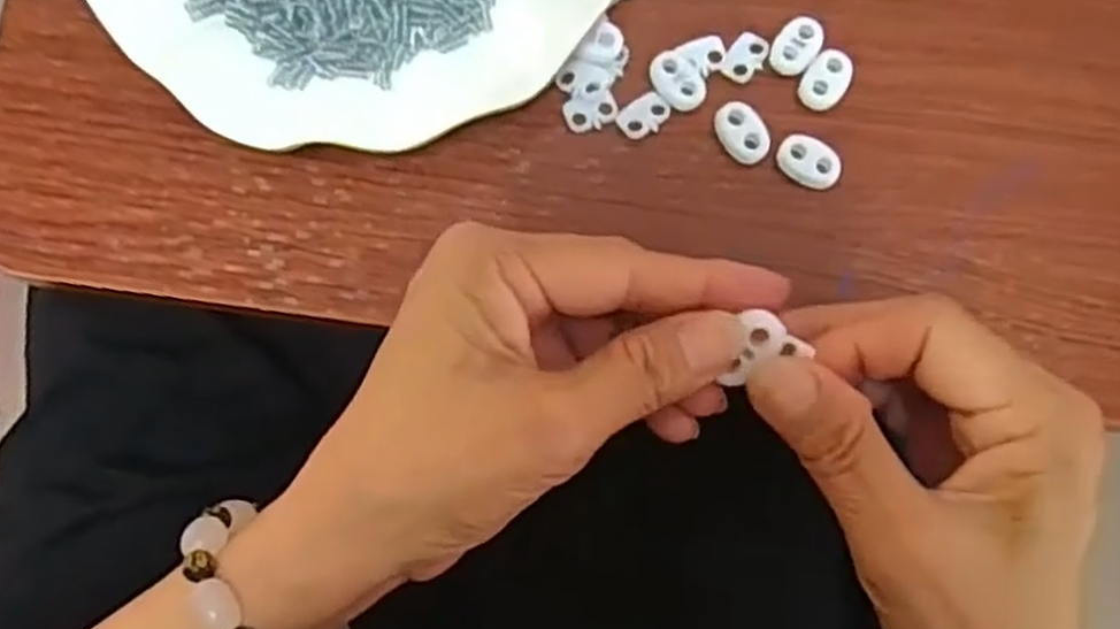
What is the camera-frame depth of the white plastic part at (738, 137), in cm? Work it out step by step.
Opposite edges: (723, 104), (761, 162)
Real size across the view ≈ 2.4 cm
Size in the image = √((761 - 723)² + (162 - 104)²) = 69 px
Focal length ≈ 900 px
Distance = focal length · real size / size in the image = 900 · 2.4 / 69 = 31.3 cm
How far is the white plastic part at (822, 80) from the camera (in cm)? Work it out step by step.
Opposite edges: (847, 55), (805, 107)
Real size across the view ≈ 2.4 cm
Size in the image = √((847 - 805)² + (107 - 55)²) = 67 px
Distance = focal length · real size / size in the image = 900 · 2.4 / 67 = 32.2 cm
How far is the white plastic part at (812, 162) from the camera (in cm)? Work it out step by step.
Opposite edges: (775, 163), (842, 163)
Real size across the view ≈ 2.4 cm
Size in the image = 842 - 775 = 67 px
Distance = focal length · real size / size in the image = 900 · 2.4 / 67 = 32.2 cm
